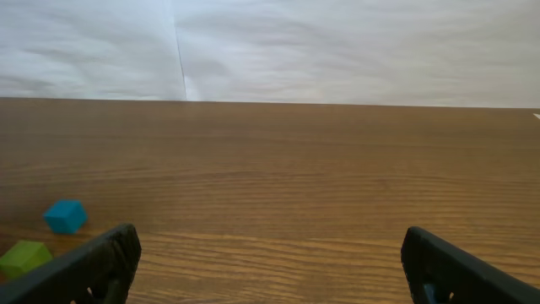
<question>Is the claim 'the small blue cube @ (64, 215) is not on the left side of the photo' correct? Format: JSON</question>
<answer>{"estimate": "no"}</answer>
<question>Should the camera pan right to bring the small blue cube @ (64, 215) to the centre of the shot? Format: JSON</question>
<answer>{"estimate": "no"}</answer>
